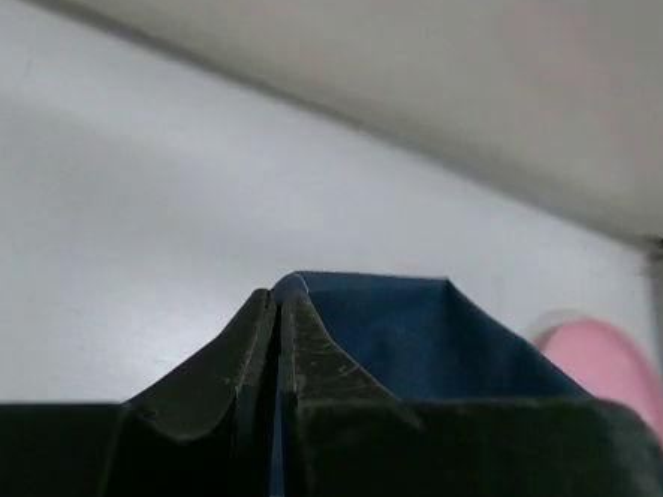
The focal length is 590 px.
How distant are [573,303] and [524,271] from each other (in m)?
0.08

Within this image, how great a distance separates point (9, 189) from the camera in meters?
0.47

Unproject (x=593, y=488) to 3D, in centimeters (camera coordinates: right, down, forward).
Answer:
(1.4, 1.3, 3.1)

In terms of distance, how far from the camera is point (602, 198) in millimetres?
788

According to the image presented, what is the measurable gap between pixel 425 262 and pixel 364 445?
0.62 m

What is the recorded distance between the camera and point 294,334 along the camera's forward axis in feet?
0.36

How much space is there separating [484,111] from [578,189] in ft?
0.69

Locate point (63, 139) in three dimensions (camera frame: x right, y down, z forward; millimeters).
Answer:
(-235, -95, 499)

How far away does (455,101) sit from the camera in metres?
0.64

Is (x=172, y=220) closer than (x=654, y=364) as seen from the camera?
Yes

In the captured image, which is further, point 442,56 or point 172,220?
point 442,56

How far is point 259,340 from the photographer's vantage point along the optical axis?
0.11m

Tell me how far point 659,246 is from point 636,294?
0.11 m

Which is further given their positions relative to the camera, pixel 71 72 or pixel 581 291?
pixel 581 291

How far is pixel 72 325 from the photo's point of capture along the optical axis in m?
0.46

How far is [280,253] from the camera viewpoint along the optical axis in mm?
563

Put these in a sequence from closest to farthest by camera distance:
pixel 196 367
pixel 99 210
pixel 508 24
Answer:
pixel 196 367 < pixel 99 210 < pixel 508 24

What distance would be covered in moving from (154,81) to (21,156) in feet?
0.48

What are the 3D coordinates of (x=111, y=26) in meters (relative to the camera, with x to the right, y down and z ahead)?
(-0.216, -0.218, 0.559)

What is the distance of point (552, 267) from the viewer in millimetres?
736

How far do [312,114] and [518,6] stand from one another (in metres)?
0.23

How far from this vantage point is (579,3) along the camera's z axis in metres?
0.51

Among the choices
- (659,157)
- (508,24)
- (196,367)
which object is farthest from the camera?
(659,157)
